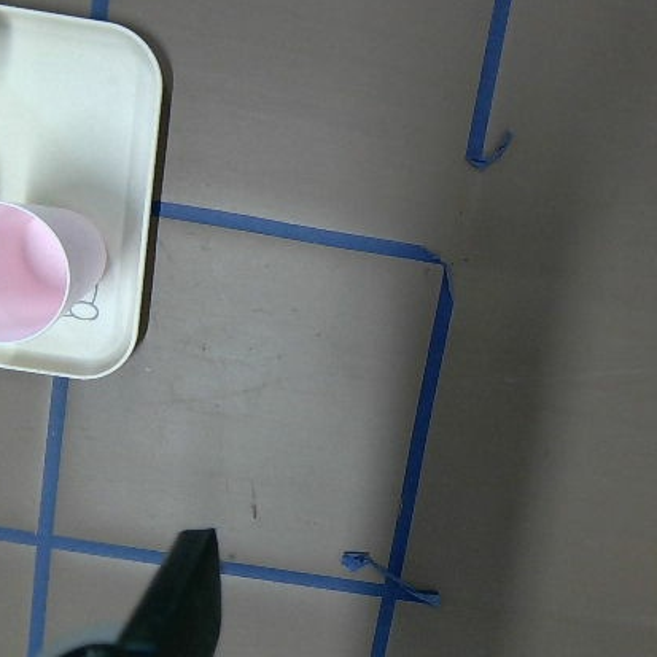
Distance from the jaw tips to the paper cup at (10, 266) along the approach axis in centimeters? 29.9
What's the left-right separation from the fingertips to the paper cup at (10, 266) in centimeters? left by 25.1
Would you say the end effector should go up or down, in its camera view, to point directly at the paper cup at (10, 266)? up
